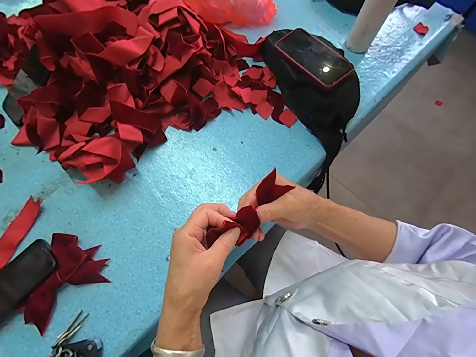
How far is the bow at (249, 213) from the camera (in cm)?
32.0
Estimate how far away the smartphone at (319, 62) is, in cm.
49.1
